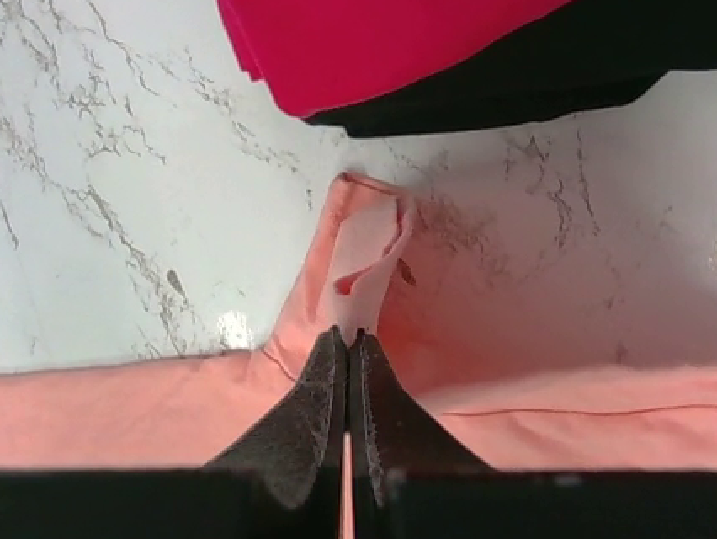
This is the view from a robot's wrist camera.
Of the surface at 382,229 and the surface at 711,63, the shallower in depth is the surface at 711,63.
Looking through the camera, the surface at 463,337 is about twenty-eight centimetres away.
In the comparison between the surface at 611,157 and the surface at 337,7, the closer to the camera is the surface at 337,7.
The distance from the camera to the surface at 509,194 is twenty-six centimetres.
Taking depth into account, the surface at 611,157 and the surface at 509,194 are four centimetres apart.
